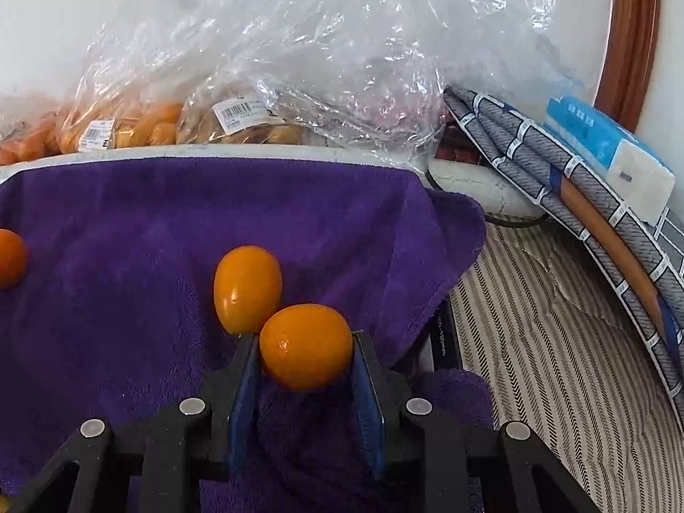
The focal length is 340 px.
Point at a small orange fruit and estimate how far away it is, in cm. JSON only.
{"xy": [306, 346], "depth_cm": 10.4}
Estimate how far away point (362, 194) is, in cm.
19.0
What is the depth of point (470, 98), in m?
0.209
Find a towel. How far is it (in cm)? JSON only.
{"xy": [136, 242], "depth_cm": 18.9}
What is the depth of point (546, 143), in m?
0.165
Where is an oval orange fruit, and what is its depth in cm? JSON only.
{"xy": [248, 289], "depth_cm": 13.9}
